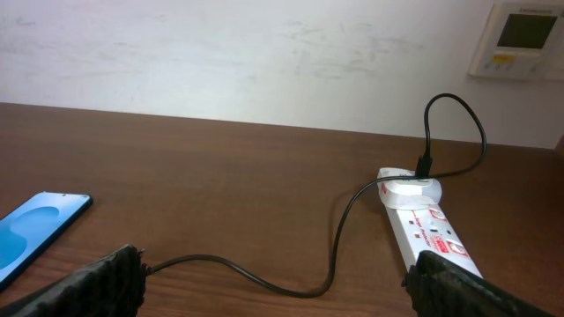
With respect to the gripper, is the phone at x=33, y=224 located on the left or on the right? left
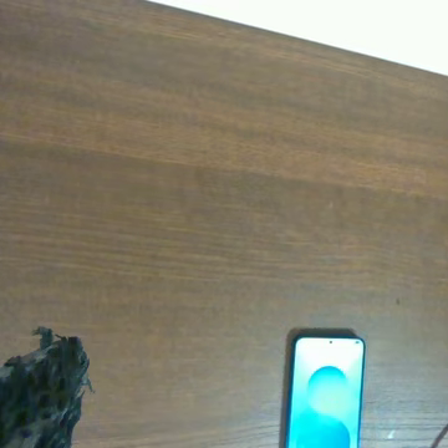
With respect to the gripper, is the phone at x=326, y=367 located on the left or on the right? right
